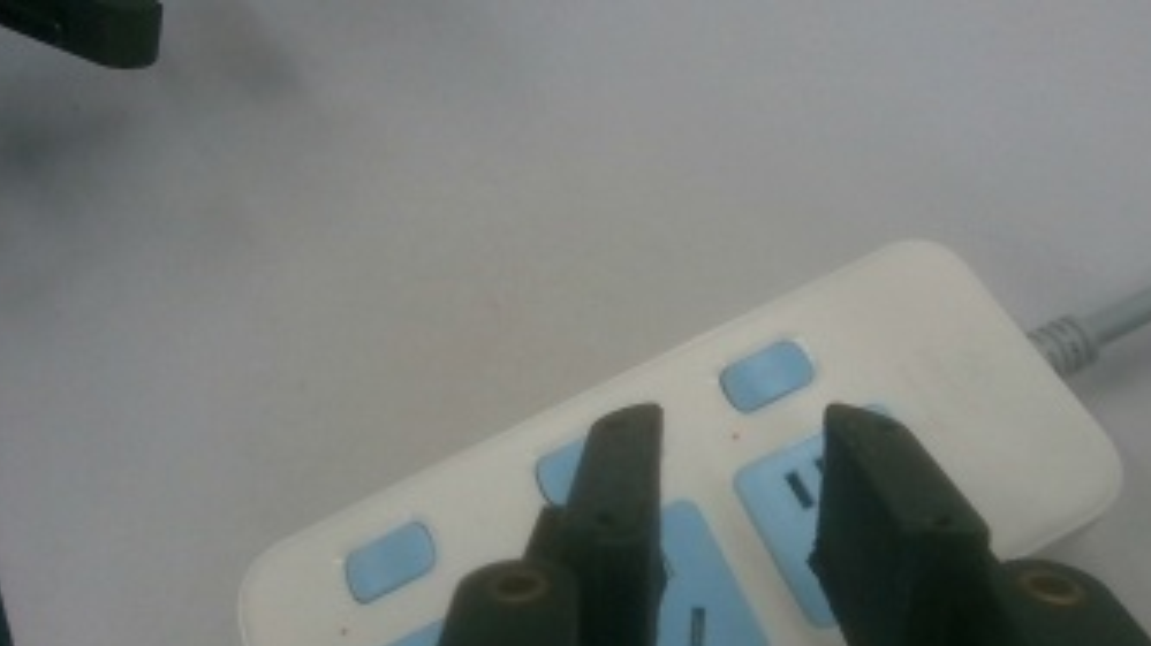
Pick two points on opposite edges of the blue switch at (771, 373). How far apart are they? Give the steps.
Actual span ~ 1.9 cm
Edge pixels: (726, 396), (806, 356)
Span in pixels = sqrt((806 - 726)**2 + (396 - 356)**2) = 89 px
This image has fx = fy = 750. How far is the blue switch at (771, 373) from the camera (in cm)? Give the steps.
Distance = focal length * actual span / span in pixels = 750 * 1.9 / 89 = 16.0 cm
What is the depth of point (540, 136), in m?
0.23
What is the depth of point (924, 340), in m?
0.15
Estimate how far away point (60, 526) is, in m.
0.19
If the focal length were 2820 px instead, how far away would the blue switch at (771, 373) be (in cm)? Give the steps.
Distance = focal length * actual span / span in pixels = 2820 * 1.9 / 89 = 60.2 cm
